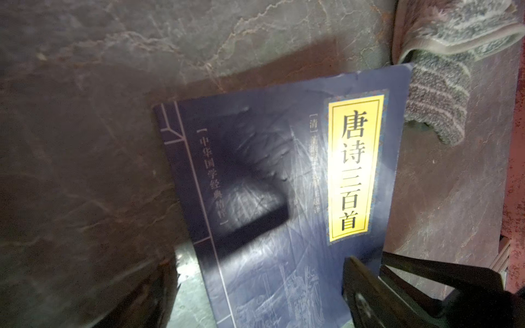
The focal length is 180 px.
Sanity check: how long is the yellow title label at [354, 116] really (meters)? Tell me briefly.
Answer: close to 0.088 meters
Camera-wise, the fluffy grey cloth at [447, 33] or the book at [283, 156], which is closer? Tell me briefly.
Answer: The book is nearer.
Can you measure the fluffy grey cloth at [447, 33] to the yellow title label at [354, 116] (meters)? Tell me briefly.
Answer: Approximately 0.097 meters.
